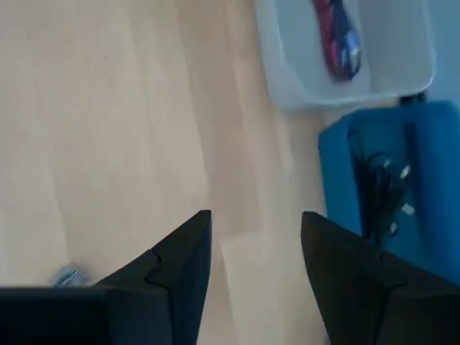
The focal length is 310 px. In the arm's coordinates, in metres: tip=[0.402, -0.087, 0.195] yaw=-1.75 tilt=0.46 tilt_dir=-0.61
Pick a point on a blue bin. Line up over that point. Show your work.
Blue bin: pixel (432, 192)
Going straight down, the gripper lands at: (198, 200)
Offset right in the image: about 0.252 m
Offset up in the image: about 0.009 m
Image right, in the arm's axes = (cos(yaw), sin(yaw)) = (cos(-1.75), sin(-1.75)) = (-0.178, -0.984)
Image up, in the arm's axes = (-sin(yaw), cos(yaw)) = (0.984, -0.178)
Move = offset right * image right + offset up * image up = 0.252 * (-0.178, -0.984) + 0.009 * (0.984, -0.178) = (-0.036, -0.250) m
Target = tip + move = (0.402, -0.087) + (-0.036, -0.250) = (0.366, -0.337) m
Distance to move = sqrt((-0.036)^2 + (-0.250)^2) = 0.253 m
Already lined up (within 0.02 m)? 0.253 >= 0.02, so no
